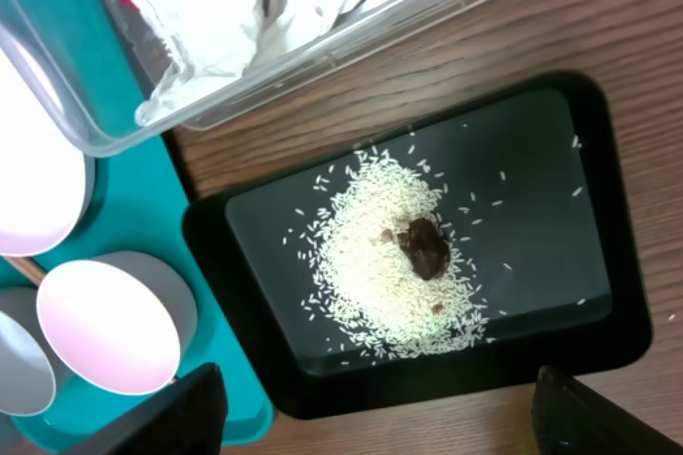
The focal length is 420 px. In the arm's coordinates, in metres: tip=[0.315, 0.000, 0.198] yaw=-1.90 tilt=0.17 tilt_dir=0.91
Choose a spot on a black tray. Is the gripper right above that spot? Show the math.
Black tray: pixel (555, 232)
Spot straight below the gripper: (427, 176)
Error right in the image ≈ 0.086 m
Error up in the image ≈ -0.034 m
Image right, in the arm's axes = (cos(yaw), sin(yaw)) = (cos(-1.90), sin(-1.90)) = (-0.323, -0.946)
Image up, in the arm's axes = (-sin(yaw), cos(yaw)) = (0.946, -0.323)
Move = error right · image right + error up · image up = 0.086 · (-0.323, -0.946) + (-0.034) · (0.946, -0.323) = (-0.060, -0.070) m
New position = tip + move = (0.315, 0.000) + (-0.060, -0.070) = (0.255, -0.070) m
Distance to move = √((-0.060)² + (-0.070)²) = 0.092 m
Lined up (within 0.02 m)? 0.092 ≥ 0.02, so no
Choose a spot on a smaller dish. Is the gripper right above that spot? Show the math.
Smaller dish: pixel (115, 300)
Spot straight below the gripper: (427, 176)
Error right in the image ≈ -0.240 m
Error up in the image ≈ -0.106 m
Image right, in the arm's axes = (cos(yaw), sin(yaw)) = (cos(-1.90), sin(-1.90)) = (-0.323, -0.946)
Image up, in the arm's axes = (-sin(yaw), cos(yaw)) = (0.946, -0.323)
Move = error right · image right + error up · image up = -0.240 · (-0.323, -0.946) + (-0.106) · (0.946, -0.323) = (-0.023, 0.261) m
New position = tip + move = (0.315, 0.000) + (-0.023, 0.261) = (0.292, 0.261) m
Distance to move = √((-0.023)² + 0.261²) = 0.262 m
Lined up (within 0.02 m)? 0.262 ≥ 0.02, so no
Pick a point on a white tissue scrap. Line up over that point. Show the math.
White tissue scrap: pixel (219, 38)
Spot straight below the gripper: (427, 176)
Error right in the image ≈ -0.107 m
Error up in the image ≈ 0.081 m
Image right, in the arm's axes = (cos(yaw), sin(yaw)) = (cos(-1.90), sin(-1.90)) = (-0.323, -0.946)
Image up, in the arm's axes = (-sin(yaw), cos(yaw)) = (0.946, -0.323)
Move = error right · image right + error up · image up = -0.107 · (-0.323, -0.946) + 0.081 · (0.946, -0.323) = (0.111, 0.075) m
New position = tip + move = (0.315, 0.000) + (0.111, 0.075) = (0.426, 0.075) m
Distance to move = √(0.111² + 0.075²) = 0.134 m
Lined up before moving (within 0.02 m)? 0.134 ≥ 0.02, so no
